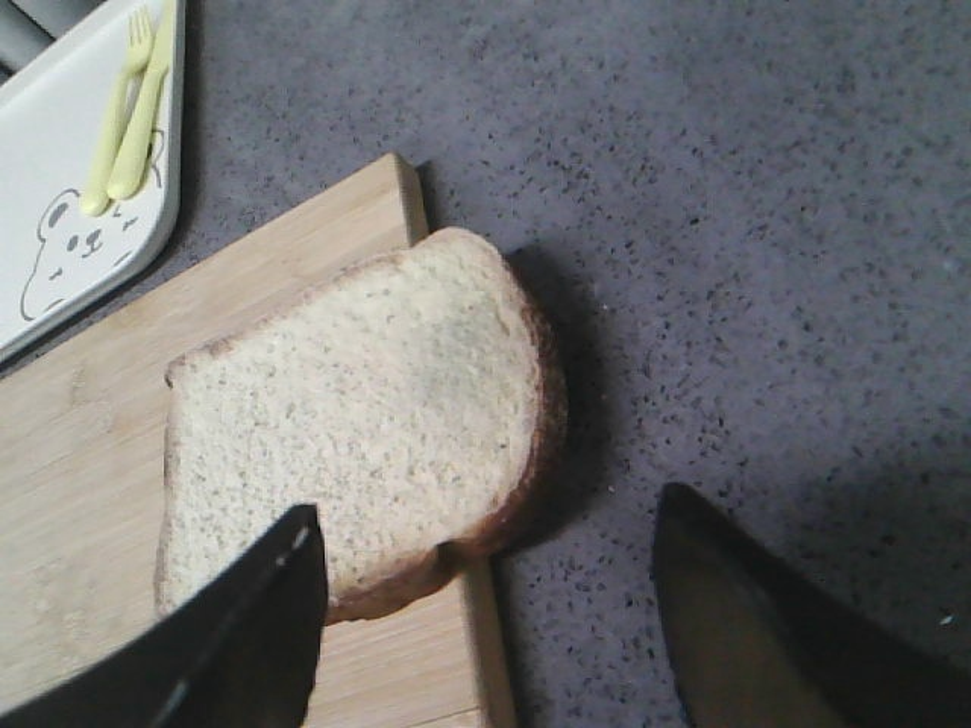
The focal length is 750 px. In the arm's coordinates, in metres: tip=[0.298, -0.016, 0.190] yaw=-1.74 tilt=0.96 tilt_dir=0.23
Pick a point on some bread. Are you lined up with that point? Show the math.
Bread: at (396, 401)
Where the gripper would land if it went straight down: (674, 622)
Gap right in the picture ≈ -0.061 m
Gap up in the picture ≈ 0.060 m
Picture right, in the arm's axes = (cos(yaw), sin(yaw)) = (cos(-1.74), sin(-1.74)) = (-0.168, -0.986)
Picture up, in the arm's axes = (-sin(yaw), cos(yaw)) = (0.986, -0.168)
Move = gap right * picture right + gap up * picture up = -0.061 * (-0.168, -0.986) + 0.060 * (0.986, -0.168) = (0.069, 0.050) m
Target = tip + move = (0.298, -0.016) + (0.069, 0.050) = (0.367, 0.034) m
Length of the move = sqrt(0.069^2 + 0.050^2) = 0.085 m
Lined up (within 0.02 m)? 0.085 >= 0.02, so no
